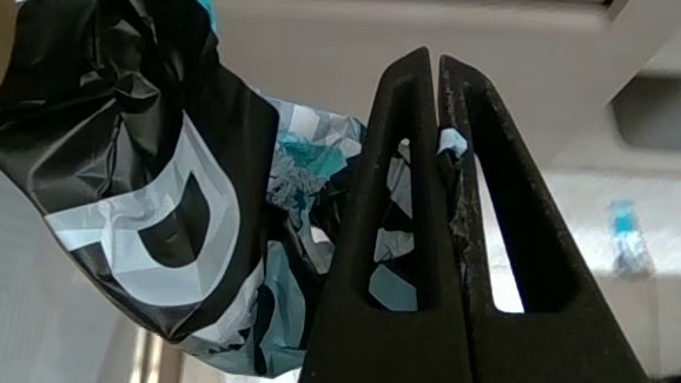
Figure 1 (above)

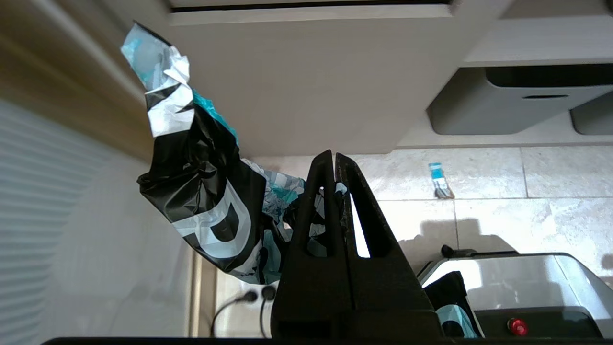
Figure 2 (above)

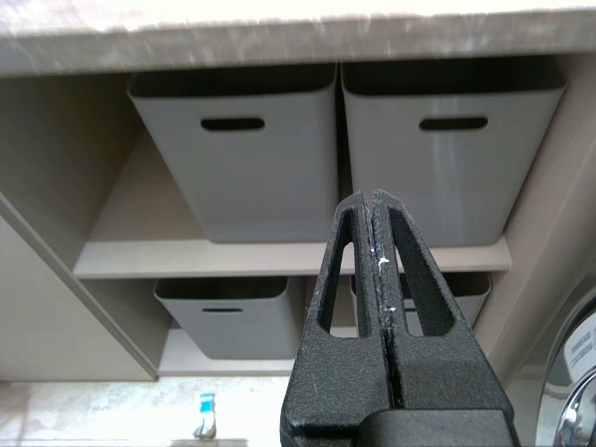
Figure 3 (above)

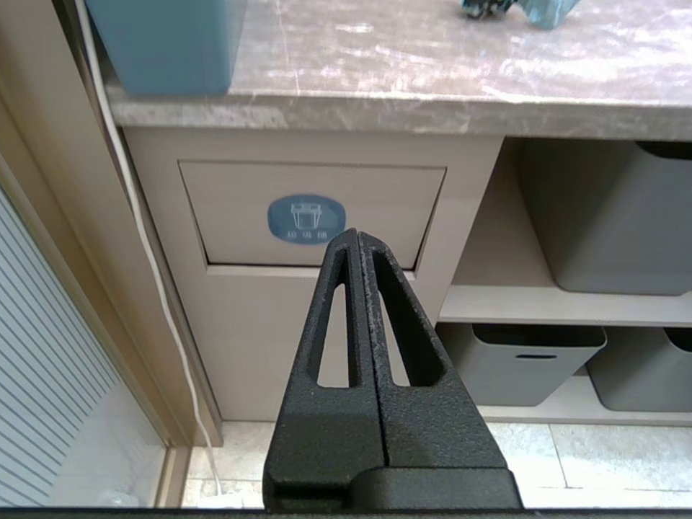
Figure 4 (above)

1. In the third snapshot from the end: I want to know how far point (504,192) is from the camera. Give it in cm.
84.5 centimetres.
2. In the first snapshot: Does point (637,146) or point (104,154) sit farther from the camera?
Point (637,146).
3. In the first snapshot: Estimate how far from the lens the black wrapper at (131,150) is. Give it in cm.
11.5 centimetres.
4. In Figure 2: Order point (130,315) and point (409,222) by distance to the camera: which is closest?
Point (130,315).
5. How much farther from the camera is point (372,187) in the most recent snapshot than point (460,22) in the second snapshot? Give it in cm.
21.7 centimetres.
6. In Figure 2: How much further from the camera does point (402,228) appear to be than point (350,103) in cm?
29.9 centimetres.
